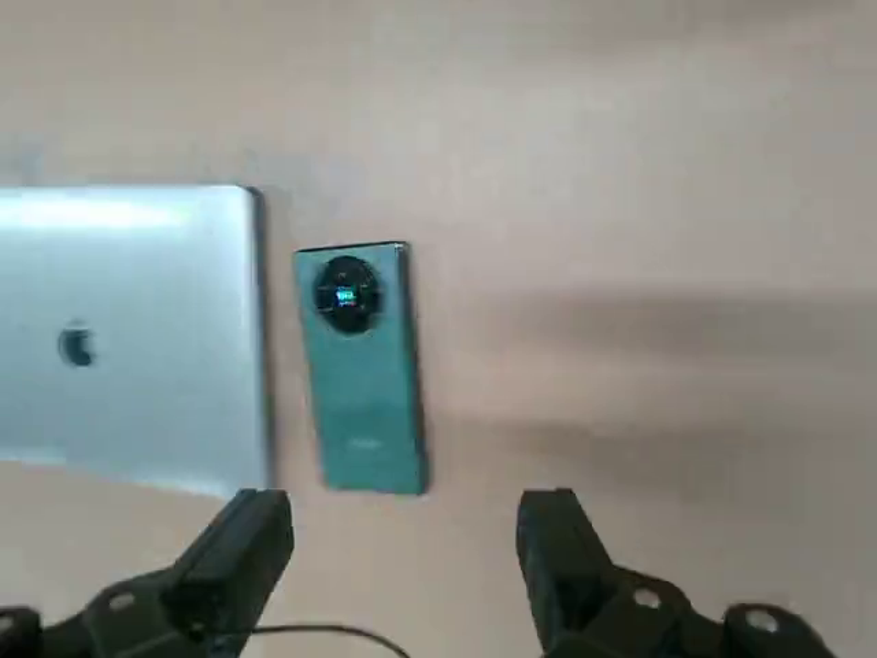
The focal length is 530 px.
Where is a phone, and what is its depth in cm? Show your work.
Location: (366, 398)
Edges: (350, 244), (374, 491)
Size in the image = √((374 − 350)² + (491 − 244)²) = 248 px
Real size ≈ 15.2 cm
Depth = focal length × real size ÷ size in the image = 530 × 15.2 ÷ 248 = 32.5 cm
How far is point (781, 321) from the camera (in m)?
0.265
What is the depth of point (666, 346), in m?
0.283
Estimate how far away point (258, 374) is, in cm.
34.5
